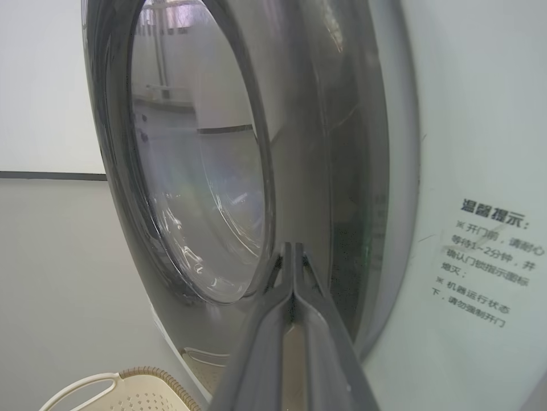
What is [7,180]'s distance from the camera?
5.012 feet

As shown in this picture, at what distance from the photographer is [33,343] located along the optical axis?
0.592m

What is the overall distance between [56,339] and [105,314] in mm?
105

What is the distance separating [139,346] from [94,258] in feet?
1.357

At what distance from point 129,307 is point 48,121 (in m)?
1.290

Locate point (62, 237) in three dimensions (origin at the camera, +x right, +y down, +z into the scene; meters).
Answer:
(-0.743, 0.114, 0.991)

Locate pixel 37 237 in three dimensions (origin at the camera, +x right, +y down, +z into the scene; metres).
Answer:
(-0.834, 0.114, 0.990)

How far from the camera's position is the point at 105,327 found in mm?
644

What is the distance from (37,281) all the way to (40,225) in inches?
16.07

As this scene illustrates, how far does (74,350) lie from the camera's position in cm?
58.4

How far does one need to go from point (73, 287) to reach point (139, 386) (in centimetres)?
51.0

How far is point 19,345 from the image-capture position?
587mm

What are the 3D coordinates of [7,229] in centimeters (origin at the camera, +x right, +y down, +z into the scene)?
(-99.9, 8.9, 104.0)

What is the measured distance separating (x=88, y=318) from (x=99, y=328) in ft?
0.172

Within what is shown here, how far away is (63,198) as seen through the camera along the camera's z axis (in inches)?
51.85

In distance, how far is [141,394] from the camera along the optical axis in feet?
1.260

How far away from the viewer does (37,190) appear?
1.409 metres

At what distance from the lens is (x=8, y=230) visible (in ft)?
3.389
